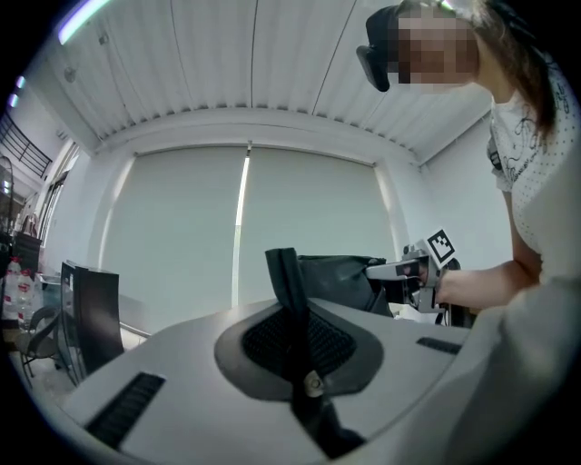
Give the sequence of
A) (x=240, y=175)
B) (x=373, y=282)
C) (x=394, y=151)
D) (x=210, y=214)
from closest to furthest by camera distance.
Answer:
(x=373, y=282) < (x=210, y=214) < (x=240, y=175) < (x=394, y=151)

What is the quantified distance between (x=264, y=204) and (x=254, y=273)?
63.7 centimetres

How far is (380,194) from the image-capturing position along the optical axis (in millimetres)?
1612

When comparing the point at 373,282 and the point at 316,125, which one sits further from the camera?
the point at 316,125

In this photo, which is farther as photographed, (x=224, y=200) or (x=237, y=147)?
(x=237, y=147)

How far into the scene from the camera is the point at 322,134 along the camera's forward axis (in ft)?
4.730

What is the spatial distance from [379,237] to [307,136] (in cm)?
146.6

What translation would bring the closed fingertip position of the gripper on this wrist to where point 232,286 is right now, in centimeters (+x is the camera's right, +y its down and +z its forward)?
(-49.2, 40.7, 92.3)

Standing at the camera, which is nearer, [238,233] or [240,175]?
[238,233]

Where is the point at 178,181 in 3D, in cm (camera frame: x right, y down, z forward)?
(-121.6, -53.5, 117.8)

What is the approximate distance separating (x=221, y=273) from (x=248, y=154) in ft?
4.208

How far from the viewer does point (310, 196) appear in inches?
54.80

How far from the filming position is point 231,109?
3.976 ft

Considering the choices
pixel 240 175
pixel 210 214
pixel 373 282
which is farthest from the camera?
pixel 240 175

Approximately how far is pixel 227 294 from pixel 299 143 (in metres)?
1.762

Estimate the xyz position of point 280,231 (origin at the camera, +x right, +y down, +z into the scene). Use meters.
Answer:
(-0.096, 0.003, 1.234)

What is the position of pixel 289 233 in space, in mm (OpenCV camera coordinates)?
(-22, 28, 1240)

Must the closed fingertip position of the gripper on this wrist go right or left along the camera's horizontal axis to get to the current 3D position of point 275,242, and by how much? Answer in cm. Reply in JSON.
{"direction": "left", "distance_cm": 14.9}

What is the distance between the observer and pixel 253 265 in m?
1.110

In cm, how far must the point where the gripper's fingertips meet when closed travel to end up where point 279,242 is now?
110.1

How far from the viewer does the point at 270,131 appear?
1.368 metres

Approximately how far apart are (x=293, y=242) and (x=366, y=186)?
4.004ft

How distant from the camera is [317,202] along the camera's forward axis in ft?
4.551

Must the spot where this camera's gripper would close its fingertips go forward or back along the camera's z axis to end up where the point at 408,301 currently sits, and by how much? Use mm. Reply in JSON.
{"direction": "forward", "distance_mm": 105}

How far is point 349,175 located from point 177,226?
1.992m

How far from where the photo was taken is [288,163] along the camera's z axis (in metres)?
1.463

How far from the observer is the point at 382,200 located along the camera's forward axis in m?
1.592
